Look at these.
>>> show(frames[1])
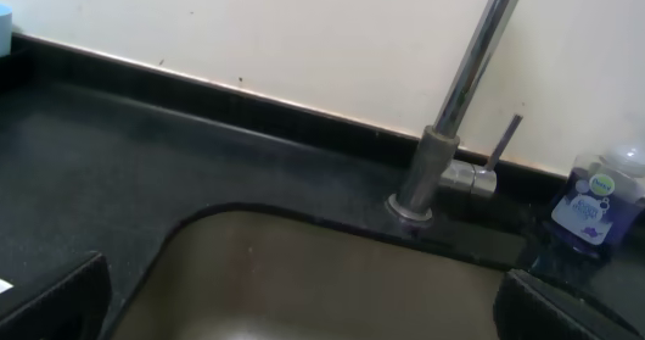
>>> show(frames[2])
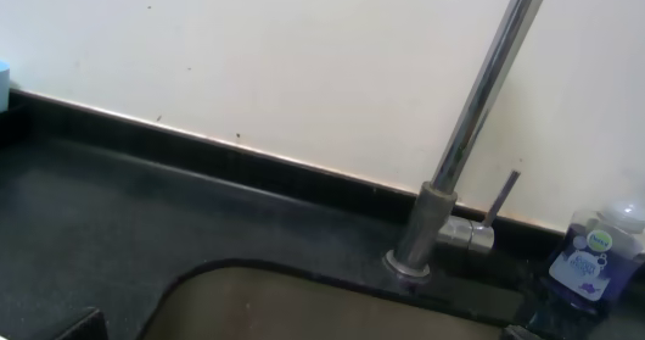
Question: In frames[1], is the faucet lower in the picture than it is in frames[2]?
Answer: no

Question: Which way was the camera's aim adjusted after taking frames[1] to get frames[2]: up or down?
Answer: up

